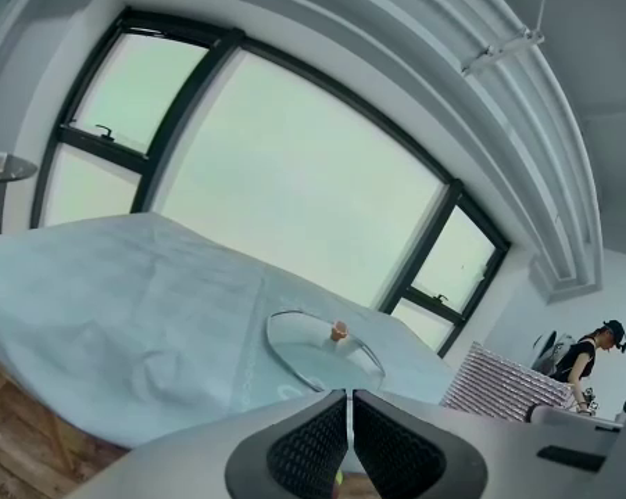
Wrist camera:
Estimate how far the point at (437, 252) lies from the point at (283, 114) in the physical scene. Roughly is fine.
Answer: 5 ft
Estimate how far the point at (247, 190) lies from the point at (328, 266) in the physical scene. Roughly is fine.
Answer: 2 ft
Estimate how far the point at (158, 345) lies from the point at (285, 200) in the physical scene. Roughly is fine.
Answer: 4 ft
Report the depth value at the point at (328, 266). Roughly is fine.
Answer: 5 ft
At what distance from the camera does the point at (285, 200) appear? Roughly is fine.
Answer: 4 ft
What depth would a depth sensor at the camera report for the point at (437, 252)? Roughly is fine.
Answer: 5 ft
Guess how far the point at (247, 190) is from the lens. Roughly is fine.
Answer: 4 ft
